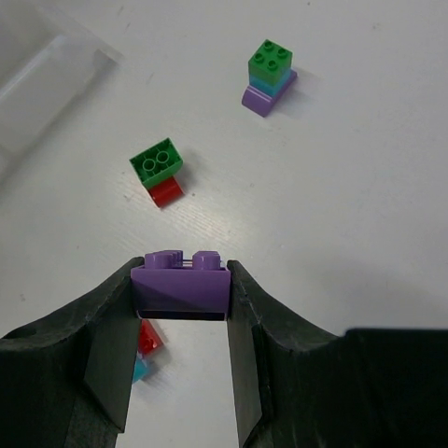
Input: If someone wrongly assumed the purple brick at [170, 289] and the small green plastic brick at [156, 163] were equally far from the camera, would they overestimate or underestimate how big the purple brick at [170, 289] is compared with the small green plastic brick at [156, 163]?
Output: overestimate
Input: To set a cup down right next to the small green plastic brick at [156, 163], which side of the image should it go on, right or left?
Output: left
